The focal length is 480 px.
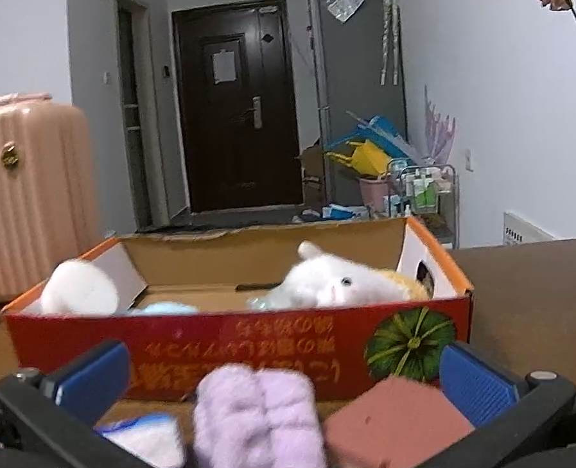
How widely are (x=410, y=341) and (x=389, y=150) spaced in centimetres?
232.0

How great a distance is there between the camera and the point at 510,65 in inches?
50.30

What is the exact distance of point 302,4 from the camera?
4.405 metres

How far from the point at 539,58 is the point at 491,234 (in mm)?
696

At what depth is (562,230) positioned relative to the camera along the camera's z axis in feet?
3.529

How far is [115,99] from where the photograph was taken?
126.68 inches

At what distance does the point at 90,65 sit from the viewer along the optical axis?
2774 millimetres

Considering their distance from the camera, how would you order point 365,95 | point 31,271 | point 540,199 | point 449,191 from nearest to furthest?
1. point 31,271
2. point 540,199
3. point 449,191
4. point 365,95

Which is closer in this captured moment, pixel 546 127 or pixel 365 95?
pixel 546 127

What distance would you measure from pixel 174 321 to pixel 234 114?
4.628m

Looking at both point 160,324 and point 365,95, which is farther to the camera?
point 365,95

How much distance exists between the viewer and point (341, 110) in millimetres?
2951

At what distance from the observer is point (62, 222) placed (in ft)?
1.637

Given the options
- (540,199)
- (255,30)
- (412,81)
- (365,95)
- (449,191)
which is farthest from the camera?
(255,30)

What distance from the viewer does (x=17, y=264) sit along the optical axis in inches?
19.15

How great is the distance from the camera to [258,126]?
4746 mm

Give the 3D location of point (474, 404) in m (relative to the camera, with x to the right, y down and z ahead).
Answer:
(0.047, 0.043, 0.109)

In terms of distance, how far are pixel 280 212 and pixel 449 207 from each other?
9.130ft

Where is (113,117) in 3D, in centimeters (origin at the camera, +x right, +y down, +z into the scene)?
(-124.5, -83.5, 319.9)

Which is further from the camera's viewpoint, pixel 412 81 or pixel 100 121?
pixel 100 121

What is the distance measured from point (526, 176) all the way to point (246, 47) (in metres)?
3.860

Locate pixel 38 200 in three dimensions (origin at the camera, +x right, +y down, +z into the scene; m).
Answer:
(-0.271, -0.036, 0.469)

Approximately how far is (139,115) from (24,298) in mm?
3879
